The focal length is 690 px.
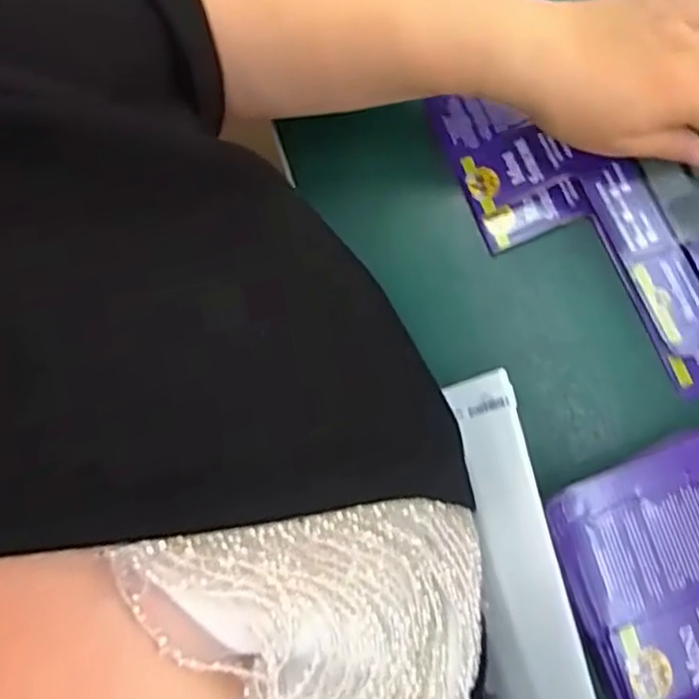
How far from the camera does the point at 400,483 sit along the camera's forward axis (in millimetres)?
271

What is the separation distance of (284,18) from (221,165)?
127 millimetres

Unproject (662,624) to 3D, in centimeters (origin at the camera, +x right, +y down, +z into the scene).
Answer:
(13.3, 11.3, 30.1)

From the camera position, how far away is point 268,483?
240mm

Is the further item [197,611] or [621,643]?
[621,643]

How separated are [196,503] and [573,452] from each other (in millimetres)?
213

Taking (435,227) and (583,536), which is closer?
(583,536)

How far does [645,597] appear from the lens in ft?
0.995

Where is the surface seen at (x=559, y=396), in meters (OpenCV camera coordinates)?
(0.116, 0.024, 0.379)

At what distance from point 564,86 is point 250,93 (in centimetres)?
17.0

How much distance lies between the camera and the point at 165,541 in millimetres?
225

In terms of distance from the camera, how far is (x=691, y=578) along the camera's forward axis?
30.0 centimetres

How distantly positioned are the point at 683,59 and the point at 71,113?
0.861ft

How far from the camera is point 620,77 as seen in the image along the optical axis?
0.294 metres

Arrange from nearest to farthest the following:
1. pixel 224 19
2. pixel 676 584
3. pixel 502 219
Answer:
pixel 676 584 < pixel 224 19 < pixel 502 219

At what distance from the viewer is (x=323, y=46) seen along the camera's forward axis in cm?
33.7

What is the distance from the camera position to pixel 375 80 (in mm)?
344

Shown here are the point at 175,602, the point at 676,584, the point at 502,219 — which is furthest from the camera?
the point at 502,219

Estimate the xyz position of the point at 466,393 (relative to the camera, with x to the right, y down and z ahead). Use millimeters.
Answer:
(61, 20, 355)

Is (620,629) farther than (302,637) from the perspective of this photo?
Yes

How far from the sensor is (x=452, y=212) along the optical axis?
1.330 ft

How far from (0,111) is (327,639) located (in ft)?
0.592

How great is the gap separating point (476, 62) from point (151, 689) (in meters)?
0.262
